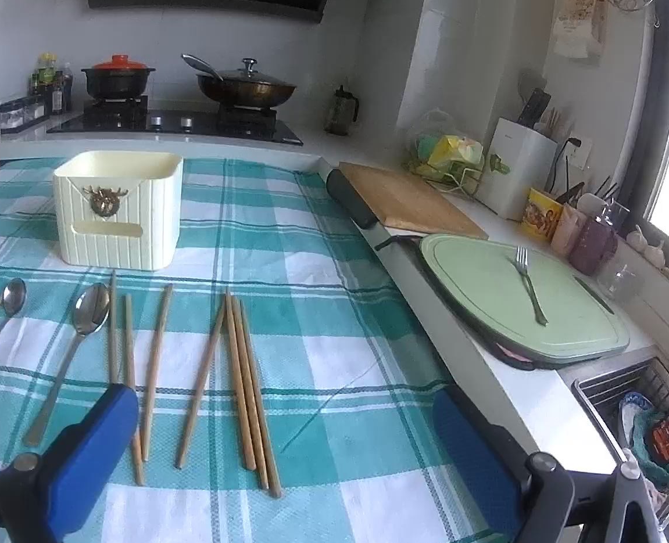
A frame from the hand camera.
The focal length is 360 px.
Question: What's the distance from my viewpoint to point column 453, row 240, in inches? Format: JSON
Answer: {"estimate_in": 21.5}

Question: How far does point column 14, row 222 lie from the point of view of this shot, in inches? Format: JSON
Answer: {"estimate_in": 16.3}

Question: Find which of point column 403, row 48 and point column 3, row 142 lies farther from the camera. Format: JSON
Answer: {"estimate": "point column 403, row 48"}

